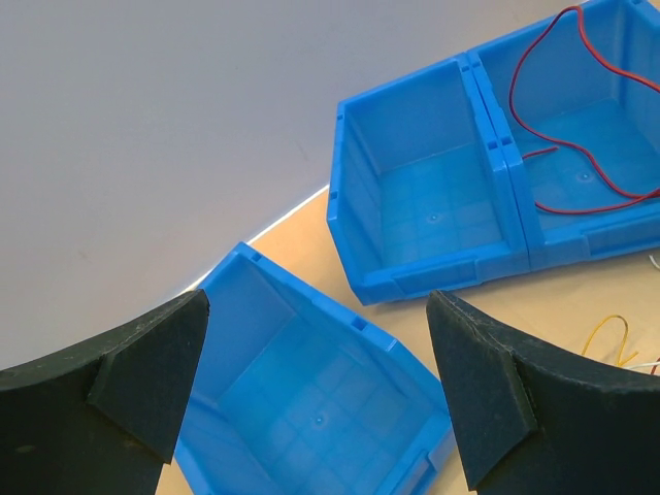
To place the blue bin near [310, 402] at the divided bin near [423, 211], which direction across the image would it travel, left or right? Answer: Right.
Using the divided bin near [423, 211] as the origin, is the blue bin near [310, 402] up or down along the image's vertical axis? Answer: Down.
